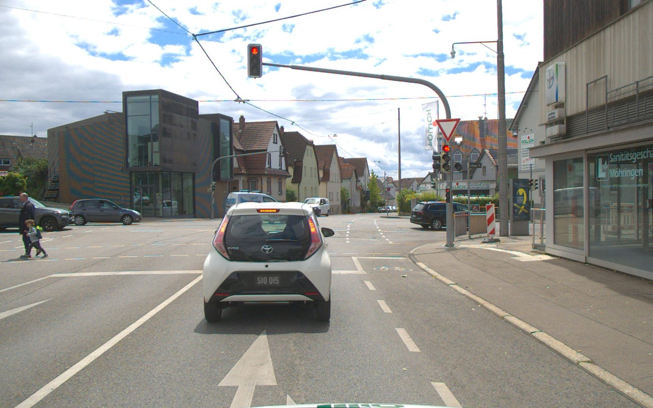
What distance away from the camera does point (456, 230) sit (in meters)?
21.3

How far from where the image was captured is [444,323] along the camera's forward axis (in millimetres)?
6985

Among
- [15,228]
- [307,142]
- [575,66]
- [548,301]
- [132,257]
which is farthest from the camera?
[307,142]

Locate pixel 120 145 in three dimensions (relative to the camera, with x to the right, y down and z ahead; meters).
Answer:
(-17.45, -4.37, 45.30)

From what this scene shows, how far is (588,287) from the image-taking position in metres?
9.24

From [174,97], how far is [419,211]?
25100 millimetres

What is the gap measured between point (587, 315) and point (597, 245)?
7.21 m

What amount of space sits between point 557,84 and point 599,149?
6.35ft

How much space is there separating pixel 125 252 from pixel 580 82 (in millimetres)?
13363

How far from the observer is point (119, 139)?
45276mm

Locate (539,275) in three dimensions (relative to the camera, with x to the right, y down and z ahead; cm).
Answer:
(403, 138, 1066)

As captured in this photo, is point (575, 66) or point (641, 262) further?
point (575, 66)

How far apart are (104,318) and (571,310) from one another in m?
6.37

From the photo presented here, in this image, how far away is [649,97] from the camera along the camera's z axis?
368 inches

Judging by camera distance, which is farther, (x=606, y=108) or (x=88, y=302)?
(x=606, y=108)

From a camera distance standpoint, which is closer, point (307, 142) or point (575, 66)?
point (575, 66)

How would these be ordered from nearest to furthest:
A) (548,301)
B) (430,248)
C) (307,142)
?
(548,301)
(430,248)
(307,142)

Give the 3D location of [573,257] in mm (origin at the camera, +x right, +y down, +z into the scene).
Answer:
(5404, 1204, 12275)

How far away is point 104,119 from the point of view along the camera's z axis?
155ft

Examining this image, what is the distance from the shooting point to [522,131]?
5142 centimetres

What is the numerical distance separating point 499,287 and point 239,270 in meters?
5.14

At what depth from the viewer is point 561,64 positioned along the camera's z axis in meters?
12.2

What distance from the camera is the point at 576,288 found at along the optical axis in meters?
9.15
